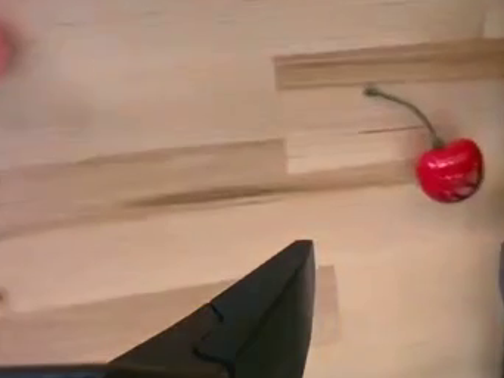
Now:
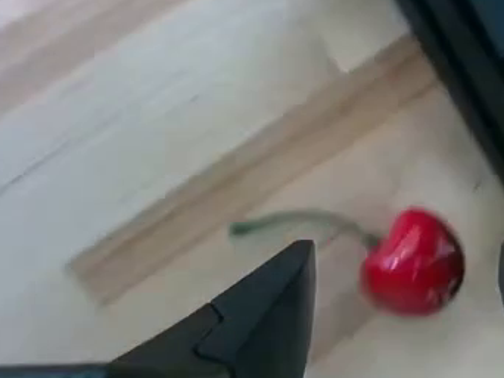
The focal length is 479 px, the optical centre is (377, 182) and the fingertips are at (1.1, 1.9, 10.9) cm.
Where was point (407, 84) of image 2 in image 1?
out of view
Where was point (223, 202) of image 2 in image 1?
[371, 72]
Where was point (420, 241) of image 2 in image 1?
[462, 162]
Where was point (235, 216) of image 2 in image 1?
[373, 84]
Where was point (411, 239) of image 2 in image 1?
[457, 158]
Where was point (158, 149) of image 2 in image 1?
[355, 21]
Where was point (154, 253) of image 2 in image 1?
[320, 78]
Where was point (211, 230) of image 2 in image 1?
[356, 84]
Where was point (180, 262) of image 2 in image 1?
[331, 91]
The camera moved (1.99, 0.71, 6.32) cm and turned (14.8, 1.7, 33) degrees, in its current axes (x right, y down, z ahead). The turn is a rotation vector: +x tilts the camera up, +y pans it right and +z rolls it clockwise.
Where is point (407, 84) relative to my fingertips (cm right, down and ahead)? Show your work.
Same point in image 1: out of view, so can't triangulate
Depth by eye ≈ 12.4 cm
Right of the camera = (x - centre x) × depth / focal length = (407 - 377) × 12.4 / 479 = 0.8 cm
Down from the camera = (y - centre y) × depth / focal length = (84 - 182) × 12.4 / 479 = -2.5 cm
From the fingertips = (right, down, depth) - fingertips = (0.8, -2.5, 12.4) - (1.1, 1.9, 10.9) = (-0.3, -4.4, 1.5) cm
Between the fingers? no
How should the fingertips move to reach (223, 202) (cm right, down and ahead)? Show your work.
Same point in image 1: (371, 72)
Lens distortion: small
With the camera's turn undone = (371, 72) rotated by (-14.8, -1.7, -33) degrees = (334, 215)
Disparity in x = 334 - 223 = 111 px
Pixels from centre = 334 - 377 = -43 px
Depth = (focal length × move right - pixels from centre × move ahead) / disparity = (479 × 1.99 - (-43) × 6.32) / 111 = (953.21 - (-271.76)) / 111 = 1224.97 / 111 = 11.0 cm
Right of the camera = (x - centre x) × depth / focal length = (223 - 377) × 11.0 / 479 = -3.5 cm
Down from the camera = (y - centre y) × depth / focal length = (202 - 182) × 11.0 / 479 = 0.5 cm
From the fingertips = (right, down, depth) - fingertips = (-3.5, 0.5, 11.0) - (1.1, 1.9, 10.9) = (-4.6, -1.4, 0.1) cm
Between the fingers? maybe
